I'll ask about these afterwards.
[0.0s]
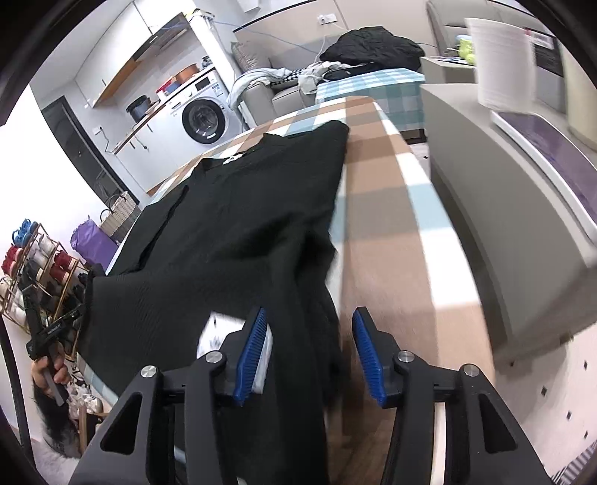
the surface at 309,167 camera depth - 276mm
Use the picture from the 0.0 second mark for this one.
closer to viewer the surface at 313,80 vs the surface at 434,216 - the surface at 434,216
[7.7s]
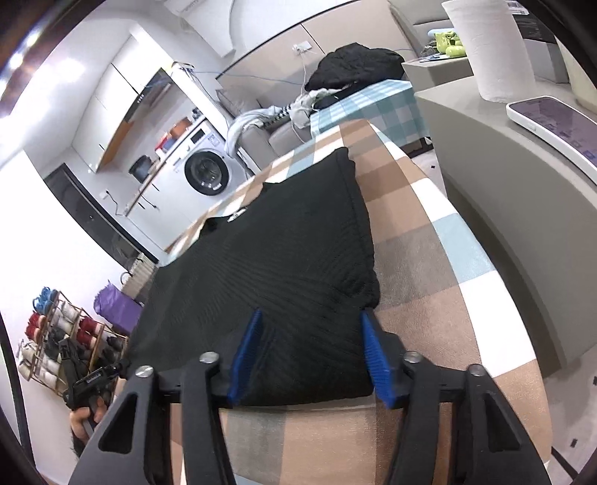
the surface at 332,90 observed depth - 1471mm
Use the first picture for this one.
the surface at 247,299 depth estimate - 173mm
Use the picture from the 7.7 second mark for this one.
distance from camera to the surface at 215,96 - 1855mm
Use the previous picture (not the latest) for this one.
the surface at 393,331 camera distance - 135mm
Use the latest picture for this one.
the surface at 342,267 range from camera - 168mm
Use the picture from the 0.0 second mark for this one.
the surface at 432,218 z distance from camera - 177mm
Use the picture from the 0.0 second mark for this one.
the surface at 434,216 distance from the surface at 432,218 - 3mm
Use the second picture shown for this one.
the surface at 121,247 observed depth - 2950mm
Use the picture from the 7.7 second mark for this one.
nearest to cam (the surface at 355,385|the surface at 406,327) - the surface at 355,385
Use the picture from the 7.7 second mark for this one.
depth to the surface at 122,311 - 1430mm
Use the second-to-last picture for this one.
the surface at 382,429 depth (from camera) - 99mm
